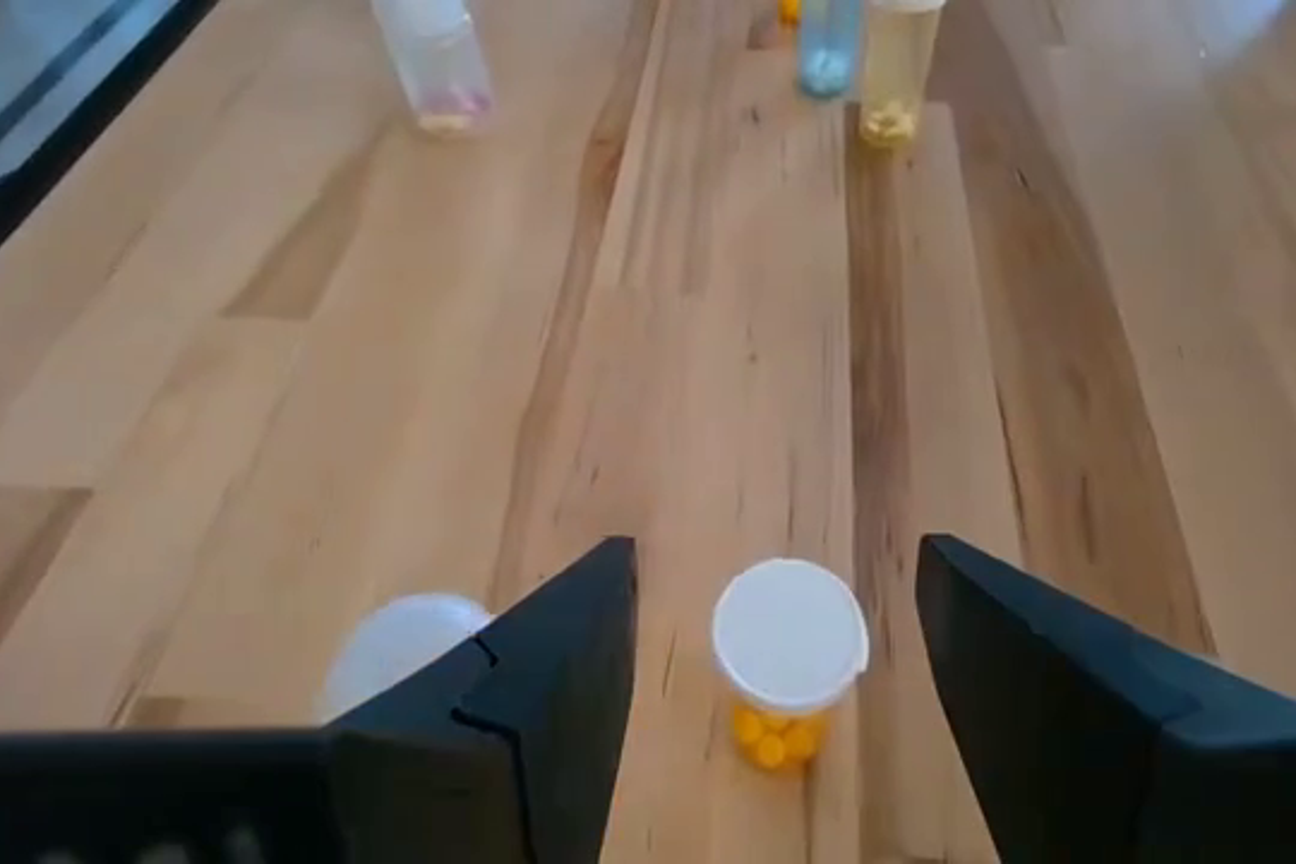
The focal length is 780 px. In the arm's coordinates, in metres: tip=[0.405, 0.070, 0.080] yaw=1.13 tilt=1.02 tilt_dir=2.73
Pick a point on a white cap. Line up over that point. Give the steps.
White cap: at (788, 625)
Where the gripper would land: (787, 639)
Error right in the picture ≈ 0.001 m
Error up in the picture ≈ 0.003 m
Picture right, in the arm's axes = (cos(yaw), sin(yaw)) = (cos(1.13), sin(1.13)) = (0.427, 0.904)
Picture up, in the arm's axes = (-sin(yaw), cos(yaw)) = (-0.904, 0.427)
Move = error right * picture right + error up * picture up = 0.001 * (0.427, 0.904) + 0.003 * (-0.904, 0.427) = (-0.002, 0.002) m
Goal = tip + move = (0.405, 0.070) + (-0.002, 0.002) = (0.403, 0.072) m
Length of the move = sqrt((-0.002)^2 + 0.002^2) = 0.003 m
Lined up before the move (within 0.02 m)? 0.003 < 0.02, so yes
